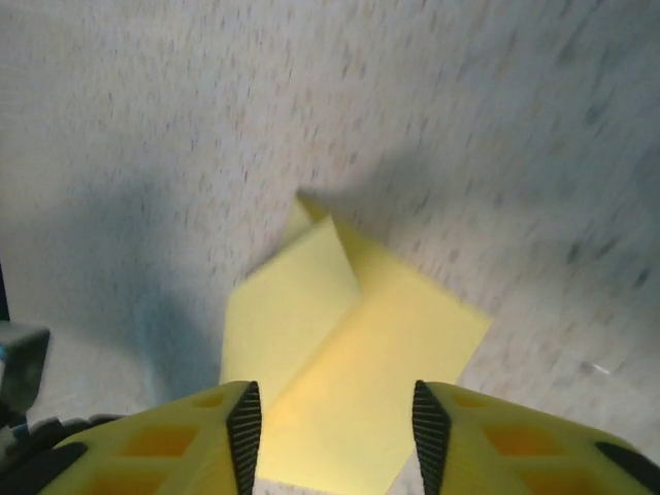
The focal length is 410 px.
The approach depth from the fingertips to the yellow paper @ (283, 311) is about 8.7 cm.
The lateral offset of the yellow paper @ (283, 311) from the gripper fingertips is 2.4 cm left.
